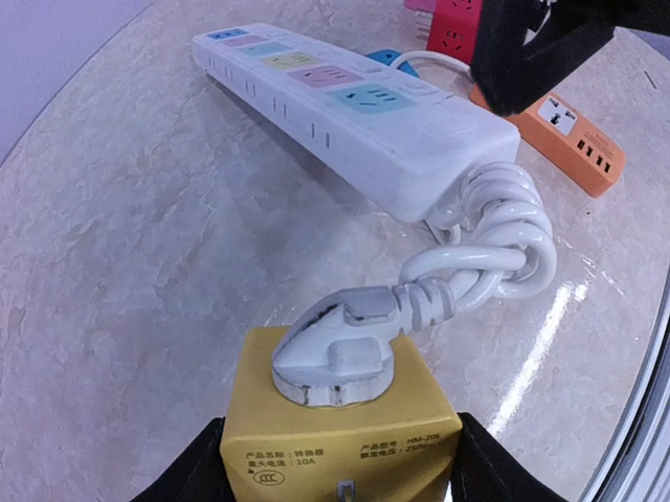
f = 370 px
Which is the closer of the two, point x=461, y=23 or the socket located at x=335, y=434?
It's the socket located at x=335, y=434.
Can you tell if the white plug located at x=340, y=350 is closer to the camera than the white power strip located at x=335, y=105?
Yep
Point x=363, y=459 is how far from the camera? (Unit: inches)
It's 3.1 inches away.
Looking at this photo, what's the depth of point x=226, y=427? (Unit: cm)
Close to 7.8 centimeters.
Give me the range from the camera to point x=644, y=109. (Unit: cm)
31.9 centimeters from the camera.
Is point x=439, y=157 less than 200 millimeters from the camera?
Yep
